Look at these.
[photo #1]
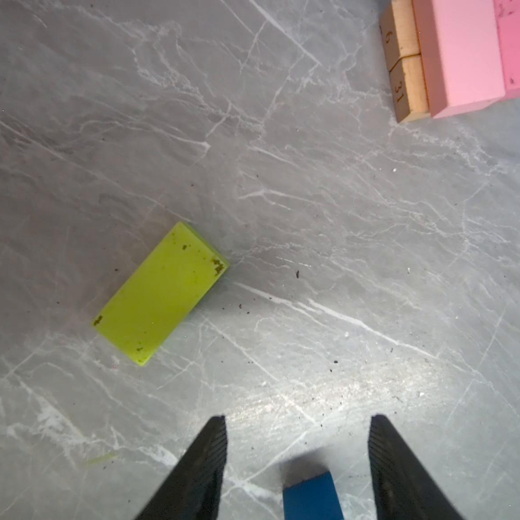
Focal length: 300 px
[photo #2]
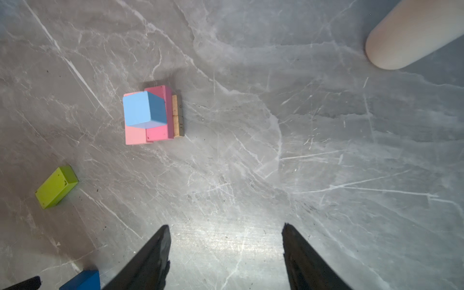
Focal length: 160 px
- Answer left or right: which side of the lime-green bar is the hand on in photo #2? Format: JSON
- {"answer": "right"}
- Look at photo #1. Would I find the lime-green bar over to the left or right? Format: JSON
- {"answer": "left"}
